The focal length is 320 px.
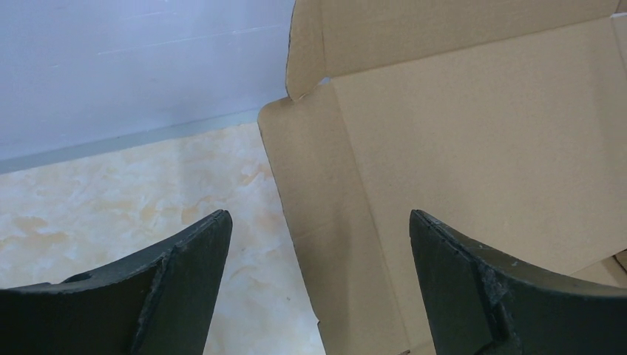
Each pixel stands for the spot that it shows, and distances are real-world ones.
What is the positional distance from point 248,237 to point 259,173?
6.6 centimetres

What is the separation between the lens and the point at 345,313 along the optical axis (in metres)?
0.180

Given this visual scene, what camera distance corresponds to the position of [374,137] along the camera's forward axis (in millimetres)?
204

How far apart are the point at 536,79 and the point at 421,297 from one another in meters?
0.183

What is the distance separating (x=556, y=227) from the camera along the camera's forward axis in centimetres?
23.4

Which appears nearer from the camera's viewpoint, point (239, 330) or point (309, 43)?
point (309, 43)

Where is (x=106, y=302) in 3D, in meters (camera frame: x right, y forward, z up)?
(-0.043, 0.064, -0.025)

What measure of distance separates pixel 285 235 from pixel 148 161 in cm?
15.7

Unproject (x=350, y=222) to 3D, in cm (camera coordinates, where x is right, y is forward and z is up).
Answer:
(1.9, 19.0, -2.6)

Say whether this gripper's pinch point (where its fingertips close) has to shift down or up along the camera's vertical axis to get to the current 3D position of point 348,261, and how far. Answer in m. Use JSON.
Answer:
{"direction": "down", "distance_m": 0.029}

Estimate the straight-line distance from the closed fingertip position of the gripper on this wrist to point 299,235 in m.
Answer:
0.027

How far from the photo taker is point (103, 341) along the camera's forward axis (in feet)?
0.208

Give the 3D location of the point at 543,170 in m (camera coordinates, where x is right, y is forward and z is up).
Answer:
(0.166, 0.234, 0.005)

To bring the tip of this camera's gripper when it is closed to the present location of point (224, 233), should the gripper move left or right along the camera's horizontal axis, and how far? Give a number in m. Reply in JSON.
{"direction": "left", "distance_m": 0.041}

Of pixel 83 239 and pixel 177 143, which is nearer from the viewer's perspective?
pixel 83 239

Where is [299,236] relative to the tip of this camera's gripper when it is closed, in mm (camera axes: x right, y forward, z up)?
(-10, 22, -12)

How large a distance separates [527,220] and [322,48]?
0.188m

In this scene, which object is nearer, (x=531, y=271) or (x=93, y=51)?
(x=531, y=271)

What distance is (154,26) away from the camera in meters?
0.260

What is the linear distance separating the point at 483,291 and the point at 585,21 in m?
0.286

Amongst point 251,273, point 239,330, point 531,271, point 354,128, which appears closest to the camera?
point 531,271

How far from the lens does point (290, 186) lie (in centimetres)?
17.2

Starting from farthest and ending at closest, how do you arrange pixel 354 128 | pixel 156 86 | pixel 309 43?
pixel 156 86, pixel 354 128, pixel 309 43

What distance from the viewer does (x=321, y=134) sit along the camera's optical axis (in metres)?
0.187

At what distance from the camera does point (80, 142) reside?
1.078ft

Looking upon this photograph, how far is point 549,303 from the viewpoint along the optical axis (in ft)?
0.191

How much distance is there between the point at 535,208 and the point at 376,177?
127mm
